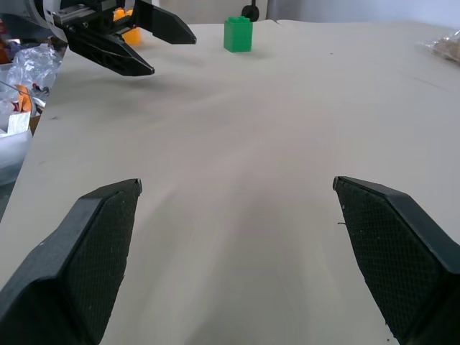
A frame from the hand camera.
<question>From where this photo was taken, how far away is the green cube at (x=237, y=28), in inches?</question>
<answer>About 15.1in.</answer>
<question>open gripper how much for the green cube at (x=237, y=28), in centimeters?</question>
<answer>About 3.8cm.</answer>
